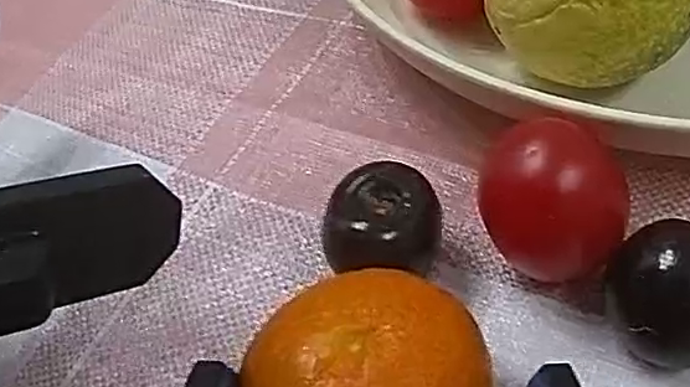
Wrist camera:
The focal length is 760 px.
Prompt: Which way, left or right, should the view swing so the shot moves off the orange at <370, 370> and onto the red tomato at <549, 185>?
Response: Right.

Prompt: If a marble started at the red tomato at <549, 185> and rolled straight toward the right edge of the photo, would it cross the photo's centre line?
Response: No.

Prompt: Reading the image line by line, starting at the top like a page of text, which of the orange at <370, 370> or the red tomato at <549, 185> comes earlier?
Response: The red tomato.

